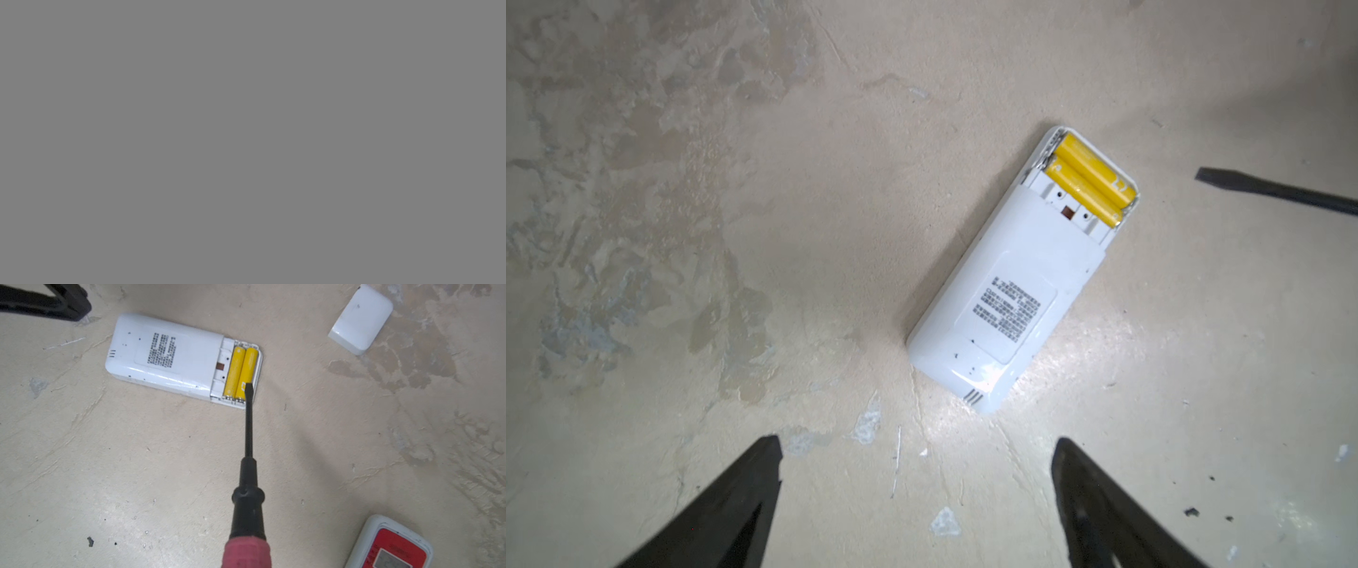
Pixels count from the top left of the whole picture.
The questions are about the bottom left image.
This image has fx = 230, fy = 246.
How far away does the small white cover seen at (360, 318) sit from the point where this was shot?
Close to 20.5 cm.
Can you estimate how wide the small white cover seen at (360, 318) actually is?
roughly 3.6 cm
